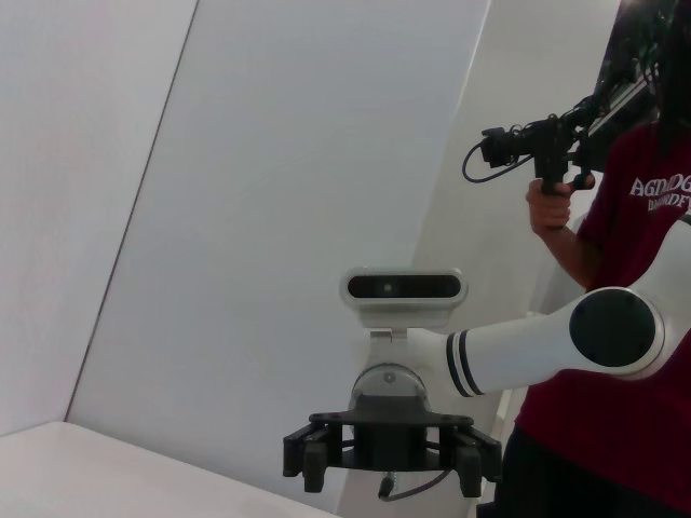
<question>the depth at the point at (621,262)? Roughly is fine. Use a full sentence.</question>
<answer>The camera sees the point at (621,262) at a depth of 1.12 m.</answer>
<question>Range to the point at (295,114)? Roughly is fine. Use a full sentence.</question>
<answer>The picture puts the point at (295,114) at a depth of 0.90 m.</answer>
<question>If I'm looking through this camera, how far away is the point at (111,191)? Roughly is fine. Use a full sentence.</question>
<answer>The point at (111,191) is at a depth of 0.84 m.</answer>
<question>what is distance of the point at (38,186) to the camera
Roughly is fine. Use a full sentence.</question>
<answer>Looking through the camera, the point at (38,186) is about 0.70 m away.</answer>
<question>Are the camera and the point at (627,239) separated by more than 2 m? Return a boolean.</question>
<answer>false</answer>
